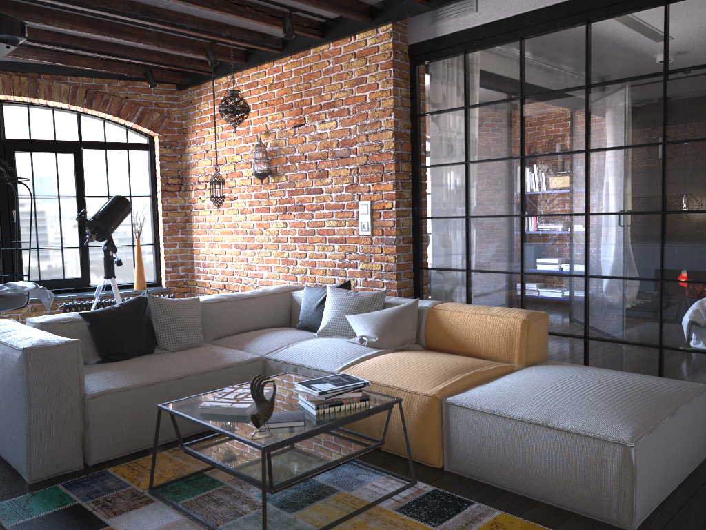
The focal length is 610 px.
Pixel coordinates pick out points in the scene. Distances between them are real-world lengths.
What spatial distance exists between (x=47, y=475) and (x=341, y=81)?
10.9 ft

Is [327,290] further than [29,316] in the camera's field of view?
No

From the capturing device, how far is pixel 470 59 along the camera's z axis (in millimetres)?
4144

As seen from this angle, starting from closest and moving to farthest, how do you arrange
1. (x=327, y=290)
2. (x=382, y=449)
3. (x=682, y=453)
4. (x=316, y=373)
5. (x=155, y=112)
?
(x=682, y=453)
(x=382, y=449)
(x=316, y=373)
(x=327, y=290)
(x=155, y=112)

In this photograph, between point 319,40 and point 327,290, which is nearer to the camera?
point 327,290

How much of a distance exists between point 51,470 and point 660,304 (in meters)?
3.27

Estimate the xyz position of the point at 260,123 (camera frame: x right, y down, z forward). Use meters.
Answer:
(-0.83, -1.31, 5.48)

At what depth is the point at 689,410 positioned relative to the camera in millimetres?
2723

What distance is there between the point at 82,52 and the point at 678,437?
499 cm

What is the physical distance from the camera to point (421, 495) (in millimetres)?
2621

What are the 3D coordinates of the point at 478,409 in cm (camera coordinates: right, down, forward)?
(56, 63, 273)

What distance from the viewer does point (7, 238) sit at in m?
5.97

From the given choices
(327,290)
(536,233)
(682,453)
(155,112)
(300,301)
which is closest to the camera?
(682,453)

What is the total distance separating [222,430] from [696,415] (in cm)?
211

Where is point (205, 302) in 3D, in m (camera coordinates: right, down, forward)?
(-1.05, 0.24, 4.33)

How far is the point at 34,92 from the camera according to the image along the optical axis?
5.76 metres

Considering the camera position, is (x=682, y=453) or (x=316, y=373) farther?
(x=316, y=373)

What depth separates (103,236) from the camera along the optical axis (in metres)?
5.31

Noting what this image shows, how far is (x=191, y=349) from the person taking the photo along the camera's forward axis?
3877 millimetres

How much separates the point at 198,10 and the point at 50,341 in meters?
2.68

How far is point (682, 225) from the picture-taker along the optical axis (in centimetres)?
330

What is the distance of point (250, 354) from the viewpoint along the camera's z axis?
383cm

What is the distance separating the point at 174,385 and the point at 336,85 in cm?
265
